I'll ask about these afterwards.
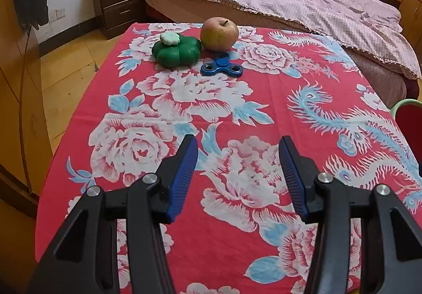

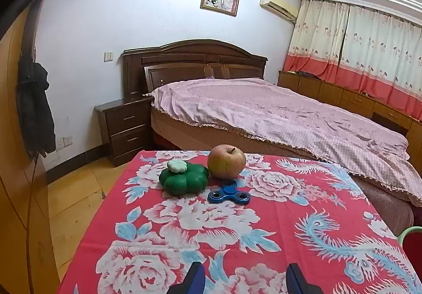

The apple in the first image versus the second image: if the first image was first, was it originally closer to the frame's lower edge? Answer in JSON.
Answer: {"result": "no"}
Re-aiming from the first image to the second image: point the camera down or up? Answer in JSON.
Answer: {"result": "up"}
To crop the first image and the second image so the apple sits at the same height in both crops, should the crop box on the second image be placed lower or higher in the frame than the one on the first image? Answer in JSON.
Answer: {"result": "lower"}
